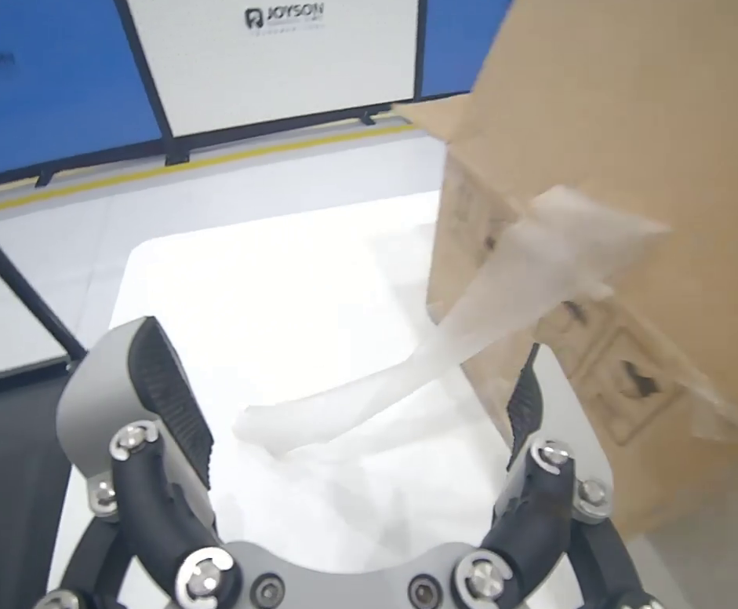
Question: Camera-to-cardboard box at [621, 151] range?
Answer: ~6.7 inches.

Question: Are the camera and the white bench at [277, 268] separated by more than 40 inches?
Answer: No.

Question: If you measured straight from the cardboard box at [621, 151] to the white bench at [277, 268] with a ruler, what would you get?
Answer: ~13.5 inches.

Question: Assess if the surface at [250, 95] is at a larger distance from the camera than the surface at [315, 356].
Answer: Yes.

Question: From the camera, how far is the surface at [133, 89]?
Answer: ~71.8 inches.

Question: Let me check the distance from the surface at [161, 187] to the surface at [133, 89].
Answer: ~19.7 inches.

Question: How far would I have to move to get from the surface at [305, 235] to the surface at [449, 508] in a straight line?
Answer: ~13.9 inches.

